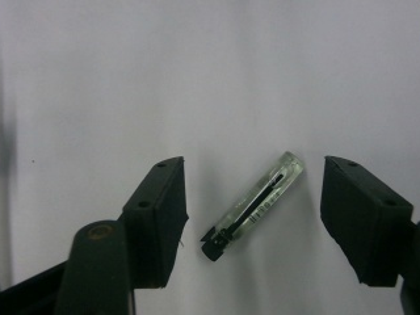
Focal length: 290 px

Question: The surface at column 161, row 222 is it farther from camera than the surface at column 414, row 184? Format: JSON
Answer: {"value": false}

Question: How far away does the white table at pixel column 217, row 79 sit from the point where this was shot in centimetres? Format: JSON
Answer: {"value_cm": 12.7}

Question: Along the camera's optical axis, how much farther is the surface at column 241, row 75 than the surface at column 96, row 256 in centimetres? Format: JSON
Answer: {"value_cm": 6.8}

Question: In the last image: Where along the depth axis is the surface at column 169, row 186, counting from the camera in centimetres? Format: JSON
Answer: {"value_cm": 8.1}

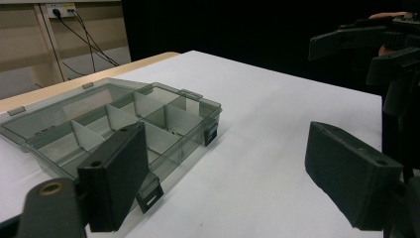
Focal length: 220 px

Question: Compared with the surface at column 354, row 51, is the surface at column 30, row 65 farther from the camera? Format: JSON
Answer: {"value": true}

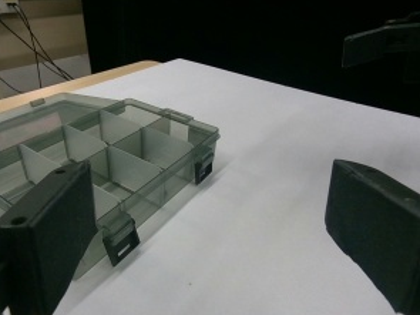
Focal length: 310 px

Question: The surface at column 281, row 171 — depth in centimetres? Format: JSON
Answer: {"value_cm": 34.1}

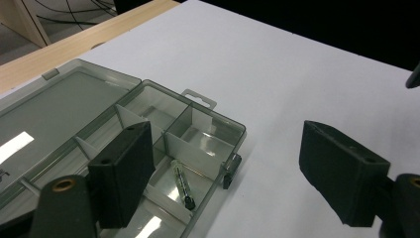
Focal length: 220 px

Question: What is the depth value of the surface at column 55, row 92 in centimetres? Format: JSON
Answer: {"value_cm": 27.0}

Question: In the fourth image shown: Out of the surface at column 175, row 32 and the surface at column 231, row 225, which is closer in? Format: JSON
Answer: {"value": "surface at column 231, row 225"}

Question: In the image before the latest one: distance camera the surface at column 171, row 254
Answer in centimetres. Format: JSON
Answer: {"value_cm": 23.1}

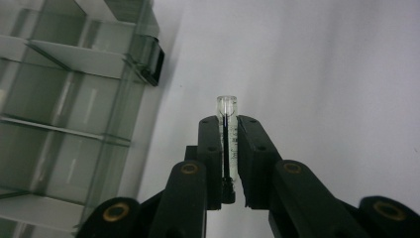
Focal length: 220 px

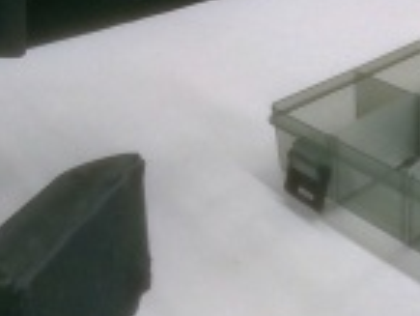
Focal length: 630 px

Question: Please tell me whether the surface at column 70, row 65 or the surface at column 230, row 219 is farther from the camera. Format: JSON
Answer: {"value": "surface at column 70, row 65"}

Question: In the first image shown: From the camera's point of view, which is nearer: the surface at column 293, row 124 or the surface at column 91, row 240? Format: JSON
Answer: {"value": "surface at column 91, row 240"}

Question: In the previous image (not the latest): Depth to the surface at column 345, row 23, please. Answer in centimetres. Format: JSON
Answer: {"value_cm": 17.0}

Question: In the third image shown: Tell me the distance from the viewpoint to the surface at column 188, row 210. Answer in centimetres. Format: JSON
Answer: {"value_cm": 27.4}

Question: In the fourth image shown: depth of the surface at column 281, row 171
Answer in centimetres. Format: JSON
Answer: {"value_cm": 22.9}

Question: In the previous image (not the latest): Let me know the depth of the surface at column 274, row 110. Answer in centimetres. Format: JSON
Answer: {"value_cm": 15.8}

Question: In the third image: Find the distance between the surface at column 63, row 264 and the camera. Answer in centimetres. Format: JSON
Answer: {"value_cm": 6.6}

